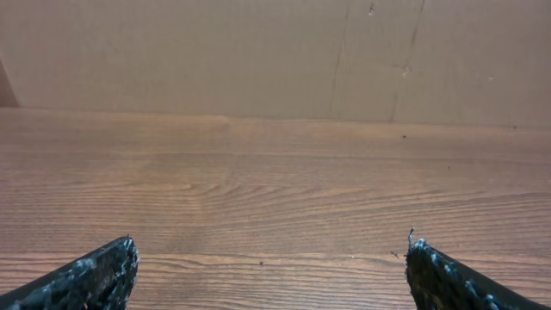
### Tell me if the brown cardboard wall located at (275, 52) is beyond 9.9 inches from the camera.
yep

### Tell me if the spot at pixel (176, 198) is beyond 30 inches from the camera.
nope

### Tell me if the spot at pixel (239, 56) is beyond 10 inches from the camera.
yep

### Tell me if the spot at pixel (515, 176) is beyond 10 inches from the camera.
yep

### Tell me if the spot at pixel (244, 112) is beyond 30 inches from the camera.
nope

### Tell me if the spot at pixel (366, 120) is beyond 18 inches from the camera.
yep

